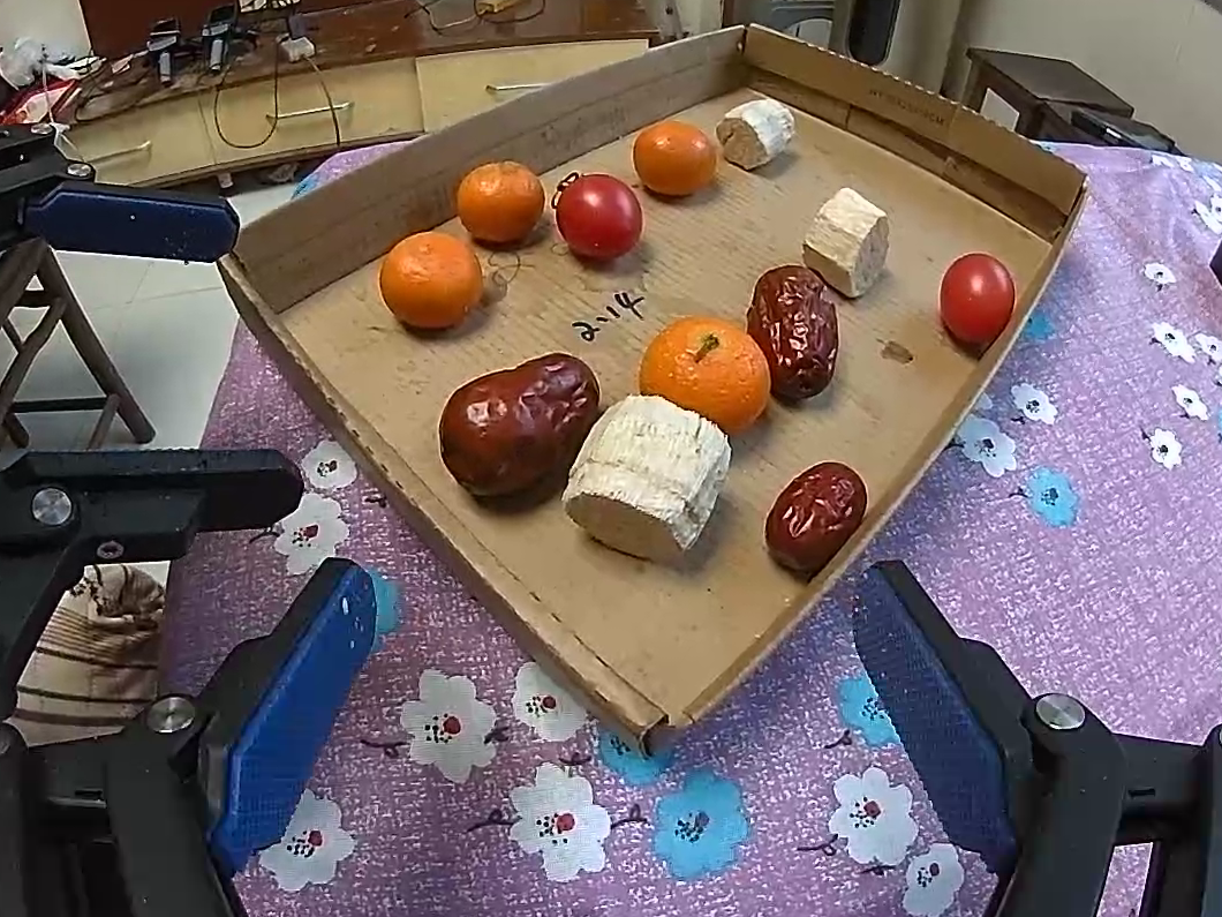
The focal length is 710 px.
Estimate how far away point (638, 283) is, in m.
0.249
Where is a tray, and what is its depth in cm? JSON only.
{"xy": [651, 640], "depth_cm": 16.4}
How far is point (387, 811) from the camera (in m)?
0.133
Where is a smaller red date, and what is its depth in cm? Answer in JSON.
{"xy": [819, 510], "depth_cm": 16.8}
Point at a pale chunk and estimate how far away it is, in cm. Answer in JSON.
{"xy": [651, 464], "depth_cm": 16.1}
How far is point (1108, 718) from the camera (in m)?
0.149
